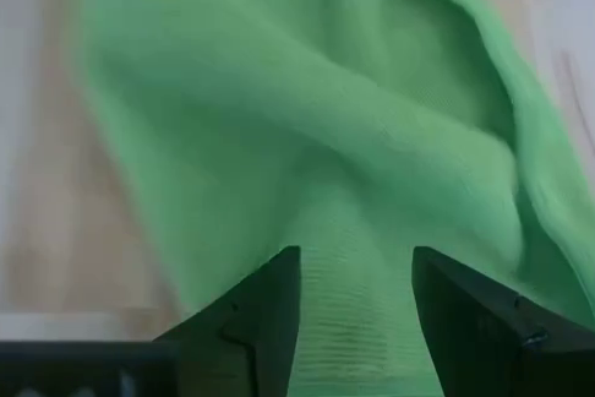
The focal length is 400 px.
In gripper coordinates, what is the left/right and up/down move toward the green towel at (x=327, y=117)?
left: 0.8 centimetres, up: 3.2 centimetres
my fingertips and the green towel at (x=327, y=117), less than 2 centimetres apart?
no
